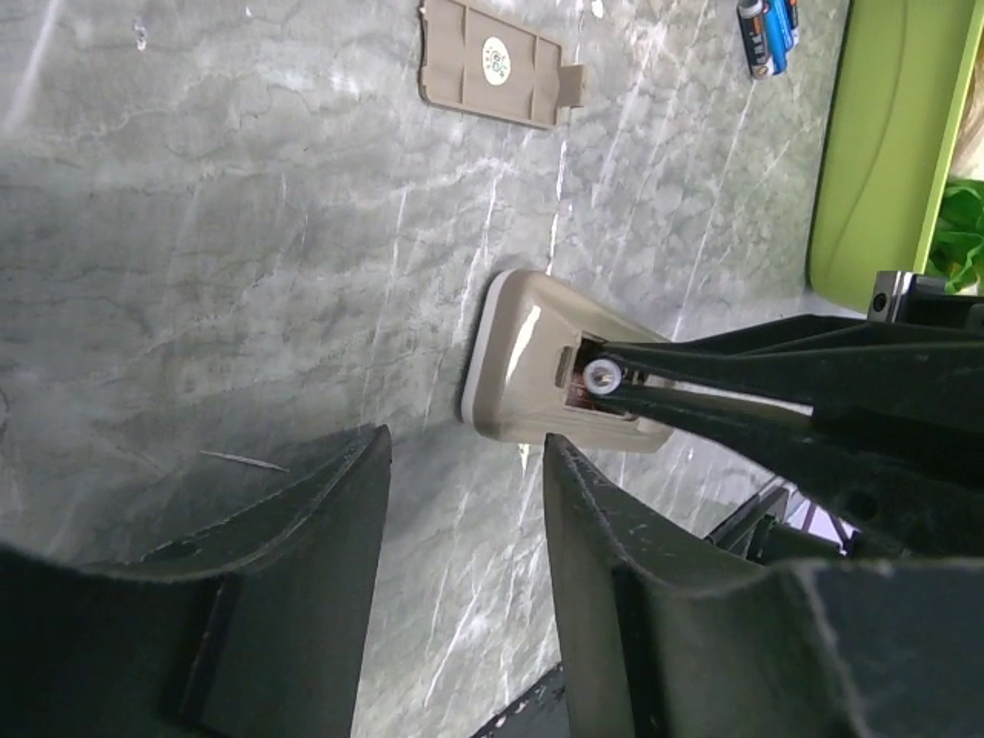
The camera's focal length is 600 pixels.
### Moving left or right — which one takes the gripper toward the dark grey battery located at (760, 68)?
Right

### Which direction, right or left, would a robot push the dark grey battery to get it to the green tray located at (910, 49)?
Right

